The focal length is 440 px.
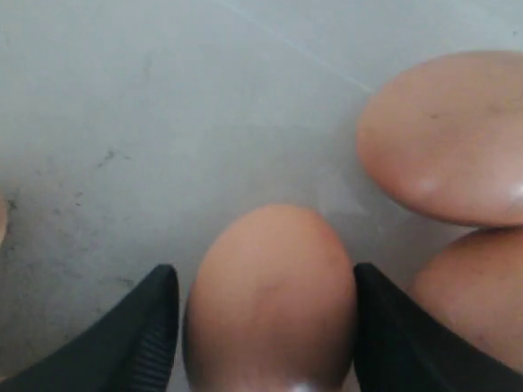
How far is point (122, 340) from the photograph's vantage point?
0.267 feet

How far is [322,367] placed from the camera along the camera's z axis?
3.80 inches

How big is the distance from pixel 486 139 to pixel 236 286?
0.206ft

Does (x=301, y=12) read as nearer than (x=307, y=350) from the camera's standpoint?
No

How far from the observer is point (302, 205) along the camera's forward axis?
0.138 m

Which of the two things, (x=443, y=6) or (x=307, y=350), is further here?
(x=443, y=6)

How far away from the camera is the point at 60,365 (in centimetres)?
7.3

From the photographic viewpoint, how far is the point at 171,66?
139 mm

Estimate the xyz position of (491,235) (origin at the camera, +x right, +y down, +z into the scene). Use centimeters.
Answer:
(5.3, 0.9, 10.3)

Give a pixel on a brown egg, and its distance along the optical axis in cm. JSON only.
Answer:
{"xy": [269, 314], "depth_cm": 9.6}

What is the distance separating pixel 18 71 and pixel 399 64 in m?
0.120

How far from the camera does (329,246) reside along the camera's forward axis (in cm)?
10.7

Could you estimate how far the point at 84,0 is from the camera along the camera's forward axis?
0.457ft

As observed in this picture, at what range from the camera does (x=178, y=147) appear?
140 mm

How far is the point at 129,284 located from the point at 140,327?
2.25 inches

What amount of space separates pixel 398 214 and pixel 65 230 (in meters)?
0.104

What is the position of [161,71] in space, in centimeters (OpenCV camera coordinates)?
(-3.1, -3.9, 13.9)

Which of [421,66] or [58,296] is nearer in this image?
[421,66]
